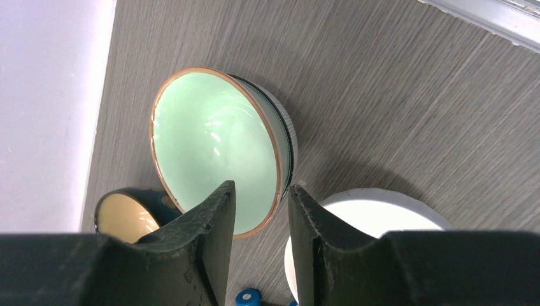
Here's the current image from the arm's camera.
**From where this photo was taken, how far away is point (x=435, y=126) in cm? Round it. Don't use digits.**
nineteen centimetres

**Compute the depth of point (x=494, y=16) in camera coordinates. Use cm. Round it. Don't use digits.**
sixteen centimetres

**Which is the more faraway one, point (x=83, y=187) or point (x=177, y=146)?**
point (x=83, y=187)

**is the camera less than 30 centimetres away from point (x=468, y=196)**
yes

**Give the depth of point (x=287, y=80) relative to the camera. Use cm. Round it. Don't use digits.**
twenty-three centimetres

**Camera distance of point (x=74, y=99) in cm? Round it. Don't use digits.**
thirty-five centimetres

